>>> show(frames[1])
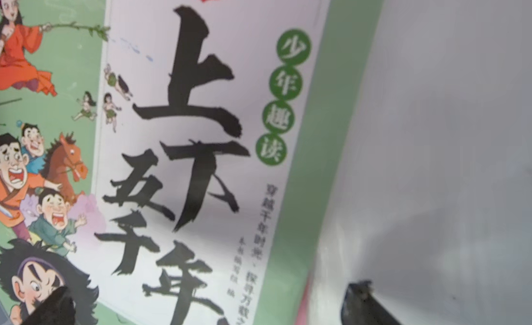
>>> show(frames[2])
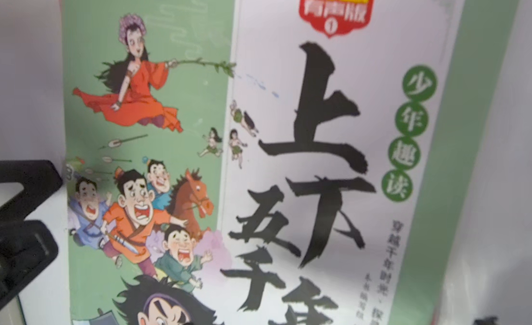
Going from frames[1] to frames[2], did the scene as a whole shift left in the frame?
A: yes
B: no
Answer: B
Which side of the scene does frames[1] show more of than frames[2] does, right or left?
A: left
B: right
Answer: B
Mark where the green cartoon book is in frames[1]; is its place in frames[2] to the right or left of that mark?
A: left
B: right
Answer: B
